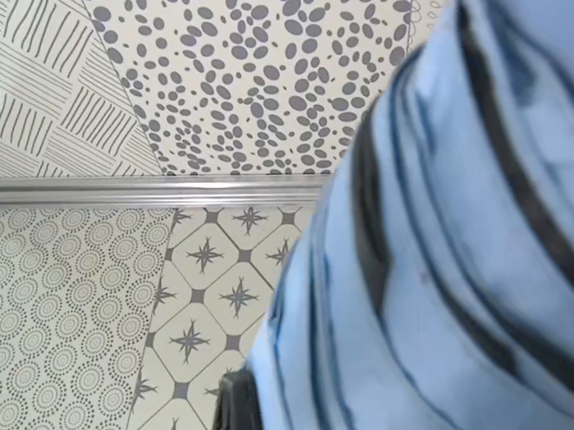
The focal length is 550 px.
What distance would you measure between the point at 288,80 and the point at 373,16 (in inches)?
5.00

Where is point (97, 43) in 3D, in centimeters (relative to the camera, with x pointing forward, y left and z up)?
(62.4, 20.9, 17.8)

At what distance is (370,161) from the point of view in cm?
8.3

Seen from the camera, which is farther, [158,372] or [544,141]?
[158,372]

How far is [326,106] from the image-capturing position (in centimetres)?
67.3

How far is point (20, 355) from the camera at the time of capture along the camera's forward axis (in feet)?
2.38

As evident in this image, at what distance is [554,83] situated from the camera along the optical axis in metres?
0.06

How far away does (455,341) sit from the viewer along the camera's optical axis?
0.07 metres

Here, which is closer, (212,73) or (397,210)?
(397,210)

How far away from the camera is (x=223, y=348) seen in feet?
2.32

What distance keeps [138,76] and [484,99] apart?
64.1 cm

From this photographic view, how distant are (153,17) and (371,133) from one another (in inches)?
21.93

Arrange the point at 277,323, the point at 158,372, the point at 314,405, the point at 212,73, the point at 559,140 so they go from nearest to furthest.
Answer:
the point at 559,140
the point at 314,405
the point at 277,323
the point at 212,73
the point at 158,372

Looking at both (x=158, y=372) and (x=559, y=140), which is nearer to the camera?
(x=559, y=140)

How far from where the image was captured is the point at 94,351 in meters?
0.72

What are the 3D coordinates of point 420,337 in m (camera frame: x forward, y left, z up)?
(0.074, -0.018, -0.015)

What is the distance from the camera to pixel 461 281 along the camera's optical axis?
0.228 ft

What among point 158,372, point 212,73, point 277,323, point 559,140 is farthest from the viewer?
point 158,372

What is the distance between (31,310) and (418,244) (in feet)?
2.57

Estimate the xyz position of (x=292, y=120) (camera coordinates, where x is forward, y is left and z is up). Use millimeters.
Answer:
(700, -9, 113)

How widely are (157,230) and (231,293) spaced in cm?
15.0

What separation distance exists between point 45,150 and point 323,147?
0.39 meters

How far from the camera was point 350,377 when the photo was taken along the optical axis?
85 millimetres
